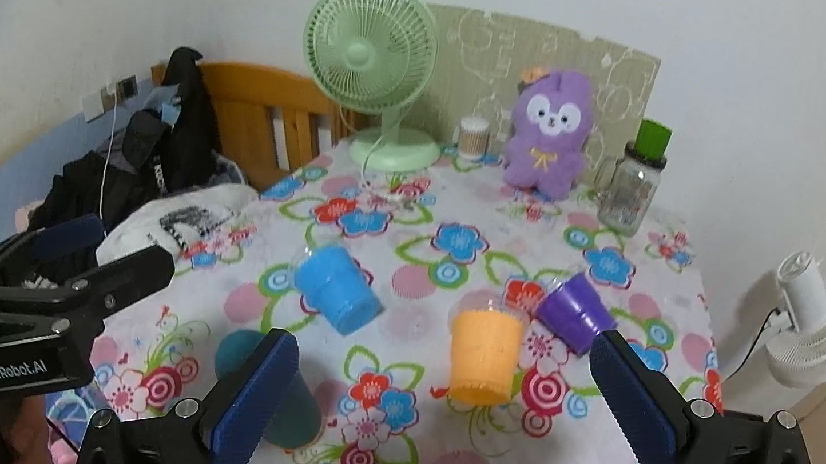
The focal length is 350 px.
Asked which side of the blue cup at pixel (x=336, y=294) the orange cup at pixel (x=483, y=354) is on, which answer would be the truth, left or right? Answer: right
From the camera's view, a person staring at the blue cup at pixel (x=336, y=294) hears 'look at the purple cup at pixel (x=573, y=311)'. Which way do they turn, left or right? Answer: right
